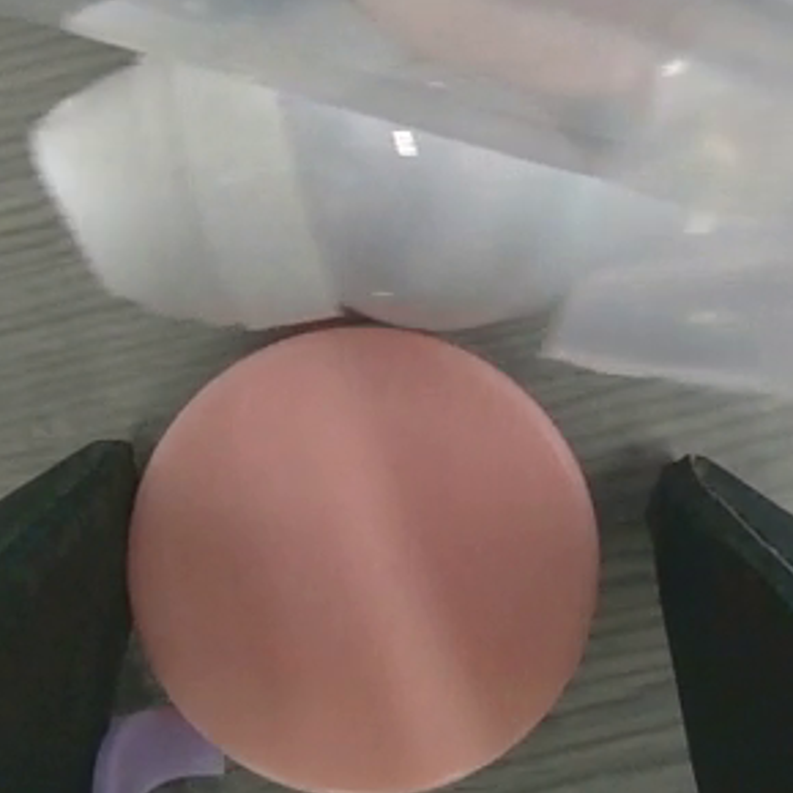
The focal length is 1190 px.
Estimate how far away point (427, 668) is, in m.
0.127
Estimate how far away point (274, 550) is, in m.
0.129
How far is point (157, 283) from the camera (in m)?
0.123
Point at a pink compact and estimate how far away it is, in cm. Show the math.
Position in the image: (362, 572)
Opposite edges: (129, 563), (597, 563)
Size in pixels = 597 - 129 = 468 px
Actual size ≈ 5.2 cm
Distance = focal length × actual size / size in pixels = 1190 × 5.2 / 468 = 13.2 cm
